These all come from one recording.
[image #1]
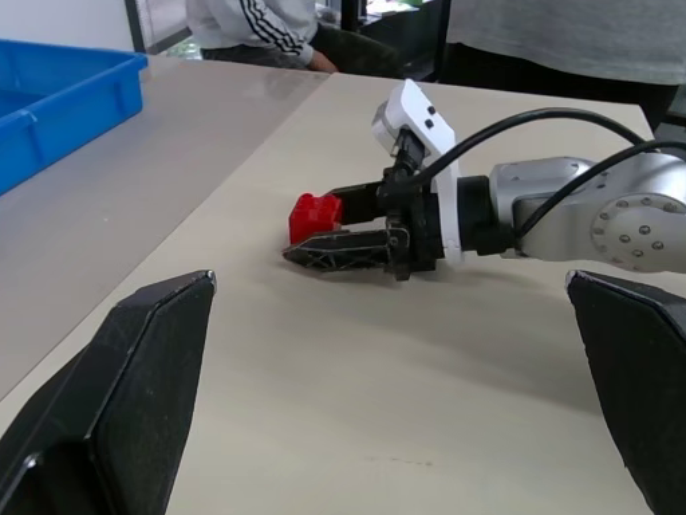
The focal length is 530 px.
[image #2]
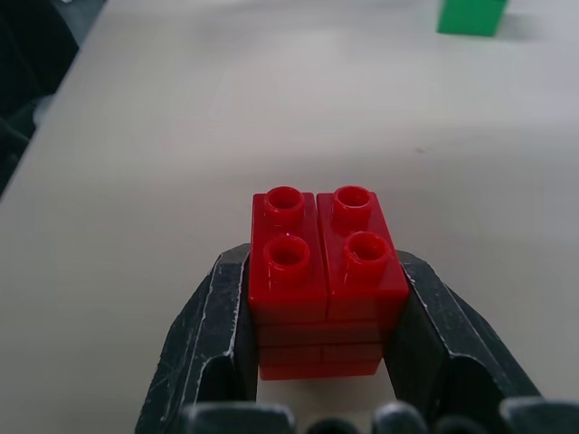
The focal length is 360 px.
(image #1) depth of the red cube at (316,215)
0.35 metres

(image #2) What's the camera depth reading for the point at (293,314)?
0.07 metres

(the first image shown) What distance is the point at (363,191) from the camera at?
0.36 metres

